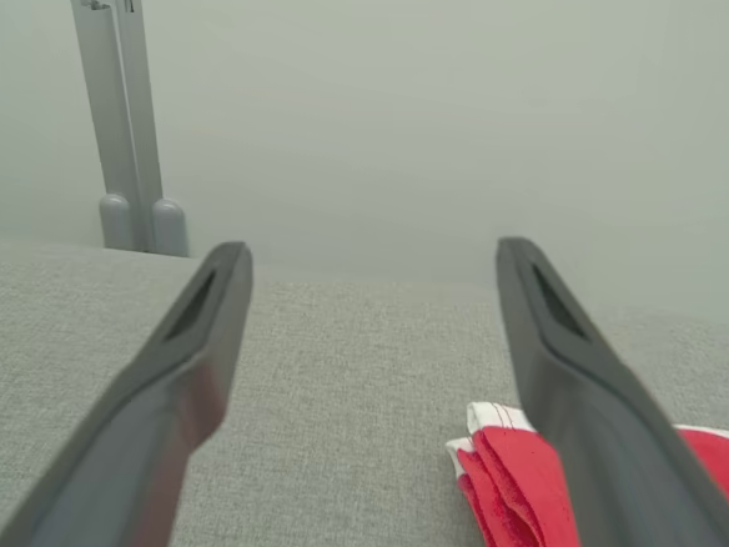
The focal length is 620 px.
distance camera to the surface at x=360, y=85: 0.652m
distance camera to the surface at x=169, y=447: 0.076m
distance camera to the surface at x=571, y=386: 0.083m
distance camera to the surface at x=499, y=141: 0.675m
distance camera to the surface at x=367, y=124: 0.678m
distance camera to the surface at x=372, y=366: 0.370m
